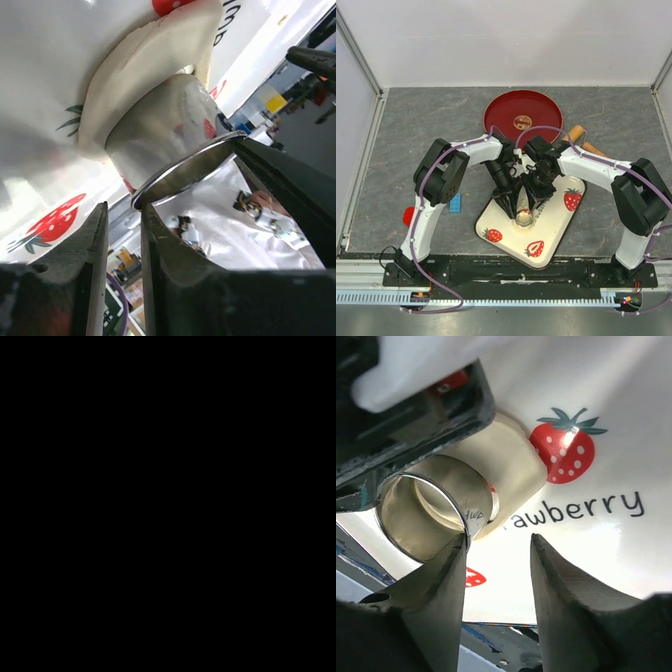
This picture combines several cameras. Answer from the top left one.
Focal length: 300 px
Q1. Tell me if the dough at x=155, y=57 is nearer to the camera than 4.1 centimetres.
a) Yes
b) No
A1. b) No

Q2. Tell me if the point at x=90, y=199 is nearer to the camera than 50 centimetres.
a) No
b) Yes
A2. b) Yes

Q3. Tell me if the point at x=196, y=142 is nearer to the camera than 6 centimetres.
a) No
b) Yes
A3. a) No

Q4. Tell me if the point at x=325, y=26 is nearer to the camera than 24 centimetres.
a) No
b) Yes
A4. a) No

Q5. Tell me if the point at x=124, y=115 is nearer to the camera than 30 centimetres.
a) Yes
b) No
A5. a) Yes

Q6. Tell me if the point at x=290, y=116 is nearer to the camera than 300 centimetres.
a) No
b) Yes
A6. a) No

